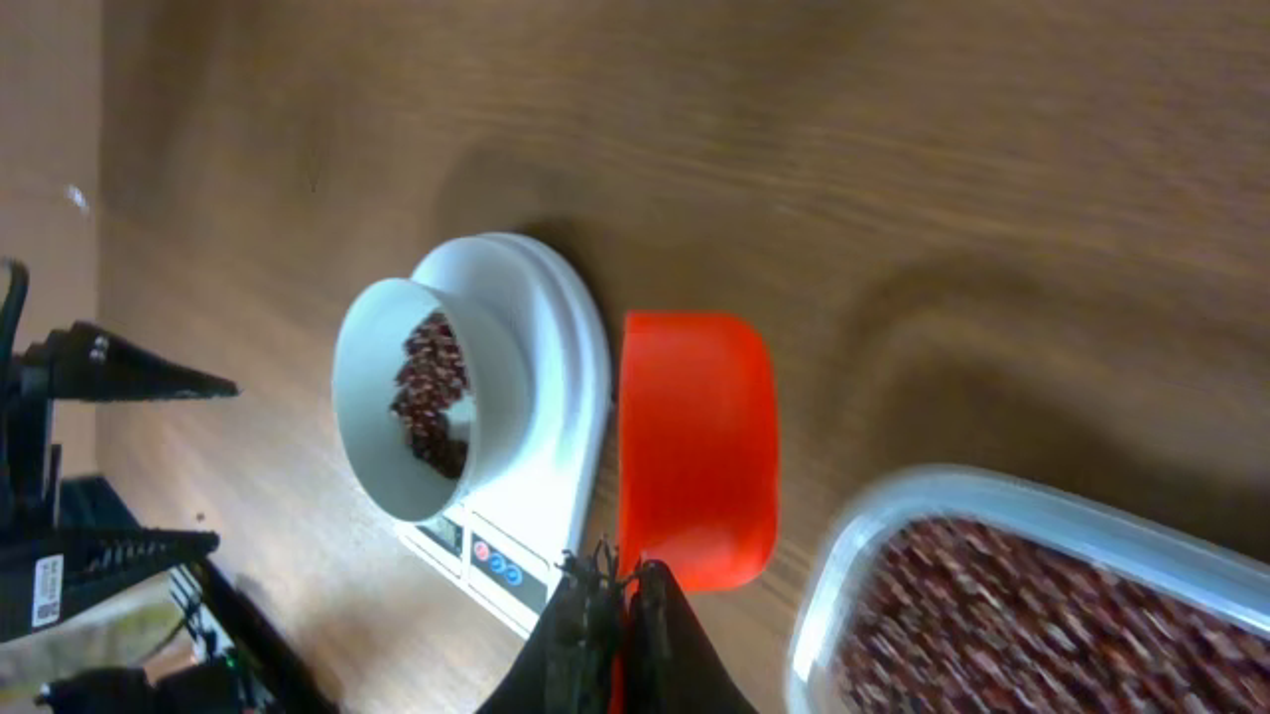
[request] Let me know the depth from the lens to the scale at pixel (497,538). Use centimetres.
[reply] 37.4 centimetres
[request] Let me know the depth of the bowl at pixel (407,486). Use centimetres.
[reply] 34.3 centimetres
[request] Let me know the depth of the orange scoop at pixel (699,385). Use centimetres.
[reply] 12.0 centimetres
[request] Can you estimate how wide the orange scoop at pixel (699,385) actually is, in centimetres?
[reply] 2.9 centimetres
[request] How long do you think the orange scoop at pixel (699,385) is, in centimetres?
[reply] 5.3 centimetres
